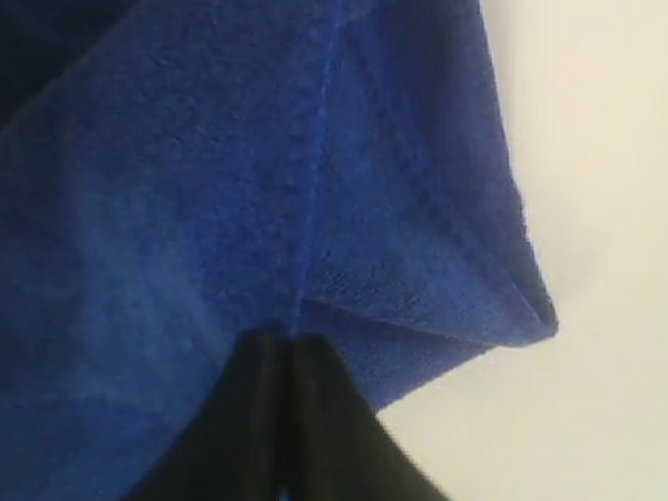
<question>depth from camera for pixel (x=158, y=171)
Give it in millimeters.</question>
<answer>About 169 millimeters.</answer>
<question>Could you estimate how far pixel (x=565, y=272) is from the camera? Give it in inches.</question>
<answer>About 8.2 inches.</answer>
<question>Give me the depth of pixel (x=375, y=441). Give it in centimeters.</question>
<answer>About 8.8 centimeters.</answer>
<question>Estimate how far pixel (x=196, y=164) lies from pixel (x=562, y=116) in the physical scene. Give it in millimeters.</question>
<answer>About 99 millimeters.</answer>
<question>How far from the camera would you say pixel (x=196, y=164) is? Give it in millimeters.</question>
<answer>About 167 millimeters.</answer>
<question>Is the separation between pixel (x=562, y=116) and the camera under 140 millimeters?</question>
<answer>No.</answer>
